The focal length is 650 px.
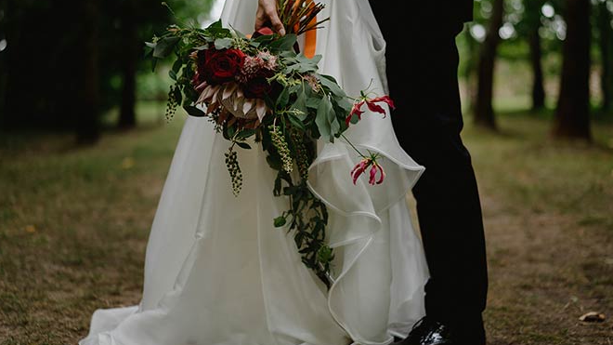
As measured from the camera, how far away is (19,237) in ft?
13.4

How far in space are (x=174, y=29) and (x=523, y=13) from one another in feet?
47.4

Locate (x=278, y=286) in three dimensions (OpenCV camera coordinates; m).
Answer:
(-0.10, 0.40, 2.28)

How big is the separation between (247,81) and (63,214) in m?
3.36

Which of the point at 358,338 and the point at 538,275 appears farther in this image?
the point at 538,275

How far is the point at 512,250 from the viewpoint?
3.97 m

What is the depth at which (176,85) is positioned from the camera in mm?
2143

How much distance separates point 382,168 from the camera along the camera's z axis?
2.07 metres

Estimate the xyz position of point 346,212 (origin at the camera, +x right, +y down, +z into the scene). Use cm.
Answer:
(13, 13, 209)

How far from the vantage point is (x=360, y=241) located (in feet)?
6.94

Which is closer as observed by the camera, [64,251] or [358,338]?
[358,338]

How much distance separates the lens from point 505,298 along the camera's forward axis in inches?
120

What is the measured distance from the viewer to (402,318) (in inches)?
97.9

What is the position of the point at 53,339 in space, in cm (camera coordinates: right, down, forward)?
(-97, 64, 249)

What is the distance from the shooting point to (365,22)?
220 centimetres

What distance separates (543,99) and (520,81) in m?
11.3

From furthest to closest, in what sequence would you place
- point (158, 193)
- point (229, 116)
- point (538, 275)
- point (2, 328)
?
point (158, 193) → point (538, 275) → point (2, 328) → point (229, 116)

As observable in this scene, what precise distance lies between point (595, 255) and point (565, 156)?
4045mm

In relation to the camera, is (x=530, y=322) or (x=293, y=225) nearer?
(x=293, y=225)

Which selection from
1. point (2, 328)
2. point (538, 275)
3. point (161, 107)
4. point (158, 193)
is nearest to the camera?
point (2, 328)

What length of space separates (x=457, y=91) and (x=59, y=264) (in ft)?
7.95

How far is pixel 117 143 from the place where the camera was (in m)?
10.2

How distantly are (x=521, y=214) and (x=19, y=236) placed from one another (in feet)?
11.6
